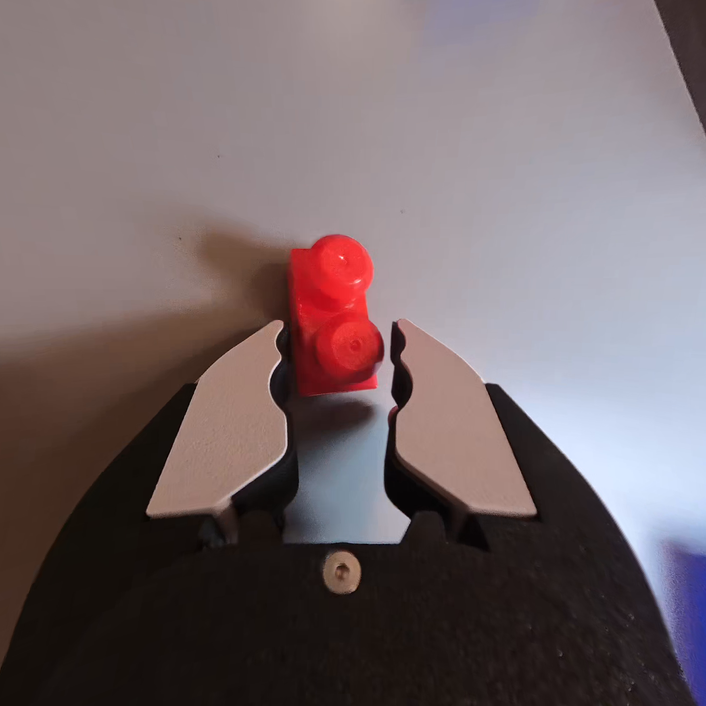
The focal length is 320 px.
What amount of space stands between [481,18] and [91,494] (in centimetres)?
34.1

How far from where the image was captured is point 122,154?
0.142 meters

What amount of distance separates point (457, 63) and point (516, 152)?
0.232 ft

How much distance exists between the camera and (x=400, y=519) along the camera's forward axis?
152 mm

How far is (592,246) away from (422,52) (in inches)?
6.59

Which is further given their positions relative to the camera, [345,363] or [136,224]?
[136,224]

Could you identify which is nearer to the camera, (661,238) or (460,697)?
(460,697)

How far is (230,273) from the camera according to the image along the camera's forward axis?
148mm

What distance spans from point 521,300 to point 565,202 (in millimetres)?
85

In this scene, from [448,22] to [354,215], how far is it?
169mm

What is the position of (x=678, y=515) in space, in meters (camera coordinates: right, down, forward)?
(0.191, 0.095, 0.201)

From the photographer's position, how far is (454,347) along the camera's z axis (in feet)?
0.577

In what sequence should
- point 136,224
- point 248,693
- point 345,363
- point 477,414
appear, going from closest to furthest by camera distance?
1. point 248,693
2. point 477,414
3. point 345,363
4. point 136,224

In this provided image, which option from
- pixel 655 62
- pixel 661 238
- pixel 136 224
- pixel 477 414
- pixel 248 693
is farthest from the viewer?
pixel 655 62

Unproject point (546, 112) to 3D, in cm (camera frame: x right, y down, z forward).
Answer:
(13.6, -17.0, 22.9)

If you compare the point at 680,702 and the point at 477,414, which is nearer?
the point at 680,702

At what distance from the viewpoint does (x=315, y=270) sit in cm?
12.0

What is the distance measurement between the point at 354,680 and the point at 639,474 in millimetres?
230

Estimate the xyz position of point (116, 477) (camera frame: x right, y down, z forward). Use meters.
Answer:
(-0.049, 0.026, 0.067)

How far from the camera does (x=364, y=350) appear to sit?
11.8 centimetres

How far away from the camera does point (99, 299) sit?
0.131 metres

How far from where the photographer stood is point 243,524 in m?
0.059

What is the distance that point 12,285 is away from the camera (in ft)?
0.401
